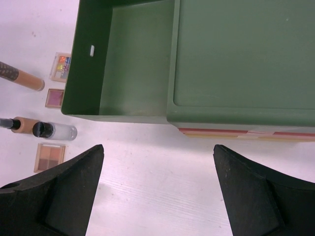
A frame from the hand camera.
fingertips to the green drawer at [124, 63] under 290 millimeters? Yes
